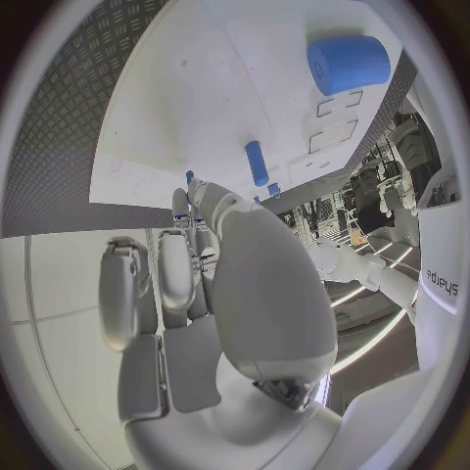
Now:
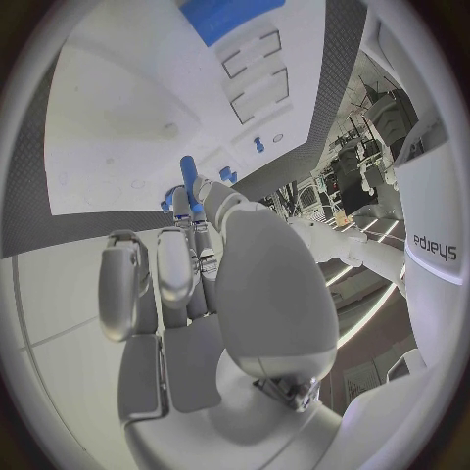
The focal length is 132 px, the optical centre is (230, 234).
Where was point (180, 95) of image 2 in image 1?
[271, 116]
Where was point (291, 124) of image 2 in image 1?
[338, 155]
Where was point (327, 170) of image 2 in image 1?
[346, 186]
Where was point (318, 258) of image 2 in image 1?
[340, 279]
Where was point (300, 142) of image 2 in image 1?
[338, 168]
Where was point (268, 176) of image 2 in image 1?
[301, 192]
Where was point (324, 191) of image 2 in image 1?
[341, 207]
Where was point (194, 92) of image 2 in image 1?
[282, 117]
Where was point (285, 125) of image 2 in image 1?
[333, 155]
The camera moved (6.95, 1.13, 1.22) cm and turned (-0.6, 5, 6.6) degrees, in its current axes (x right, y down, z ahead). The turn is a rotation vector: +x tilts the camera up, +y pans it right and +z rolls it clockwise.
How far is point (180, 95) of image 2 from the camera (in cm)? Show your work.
Match in image 1: (271, 116)
Lens distortion: too large to triangulate
Depth by eye ≈ 9.7 cm
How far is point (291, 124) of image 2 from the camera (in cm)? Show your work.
Match in image 1: (338, 155)
Lens distortion: too large to triangulate
Depth by eye ≈ 19.9 cm
